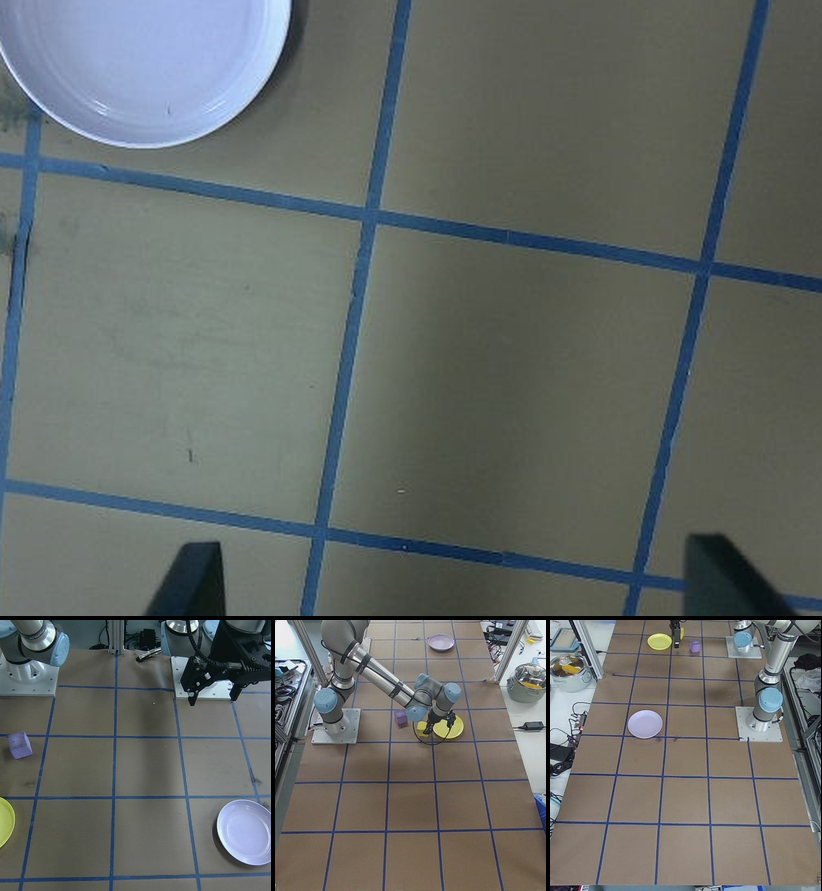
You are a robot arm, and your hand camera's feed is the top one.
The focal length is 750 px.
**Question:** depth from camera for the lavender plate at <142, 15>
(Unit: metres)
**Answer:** 0.502 metres.

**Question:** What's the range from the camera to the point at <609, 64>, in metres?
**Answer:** 0.518 metres.

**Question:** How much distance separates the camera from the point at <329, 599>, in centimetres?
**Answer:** 57.6 centimetres.

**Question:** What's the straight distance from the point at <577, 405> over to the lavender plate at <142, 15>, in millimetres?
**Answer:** 411 millimetres.

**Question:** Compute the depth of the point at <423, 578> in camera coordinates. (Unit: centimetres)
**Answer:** 57.5 centimetres.

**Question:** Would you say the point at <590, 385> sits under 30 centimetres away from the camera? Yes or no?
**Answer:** No.

